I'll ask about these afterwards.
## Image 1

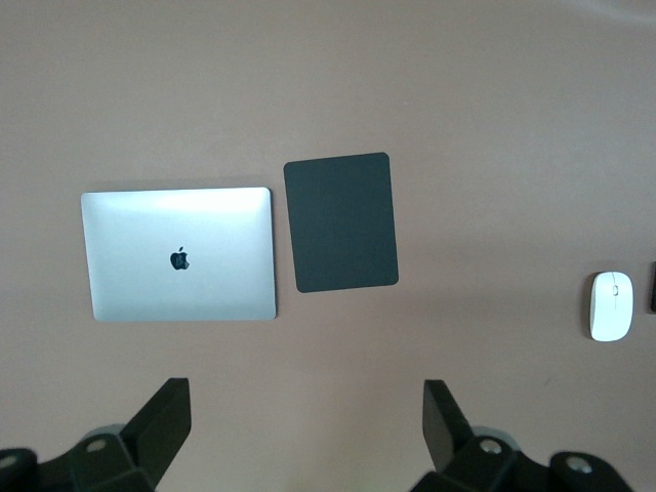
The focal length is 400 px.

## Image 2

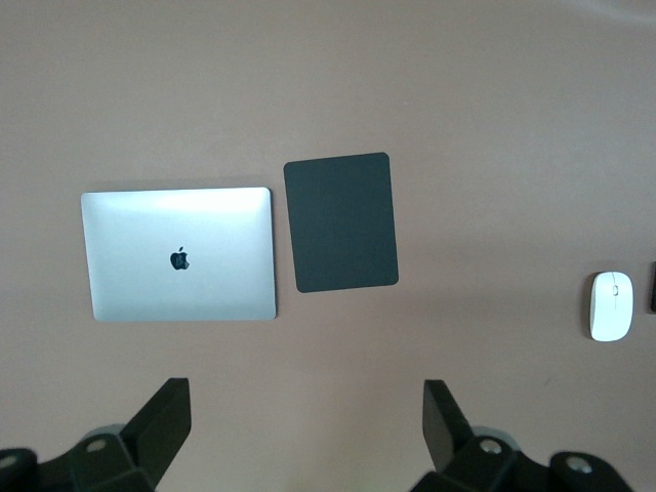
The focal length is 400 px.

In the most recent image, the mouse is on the right.
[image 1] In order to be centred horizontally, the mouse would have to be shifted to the left.
